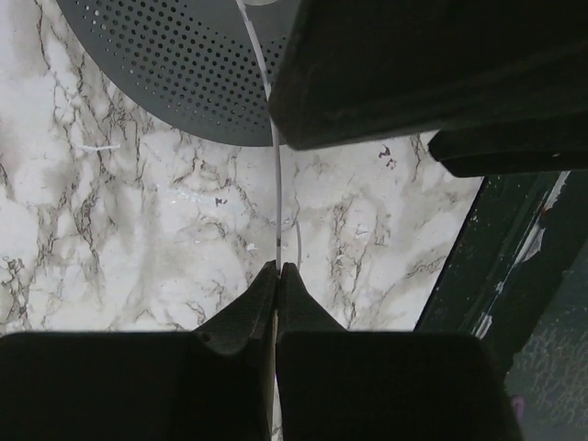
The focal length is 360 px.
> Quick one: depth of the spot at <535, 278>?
About 347 mm.
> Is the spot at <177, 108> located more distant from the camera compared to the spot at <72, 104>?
No.
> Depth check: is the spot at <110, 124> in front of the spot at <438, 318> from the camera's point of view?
Yes.
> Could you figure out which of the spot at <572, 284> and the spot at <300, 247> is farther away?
The spot at <572, 284>.
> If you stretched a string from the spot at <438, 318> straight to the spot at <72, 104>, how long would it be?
About 360 mm.
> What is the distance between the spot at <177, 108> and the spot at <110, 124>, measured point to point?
About 91 mm.
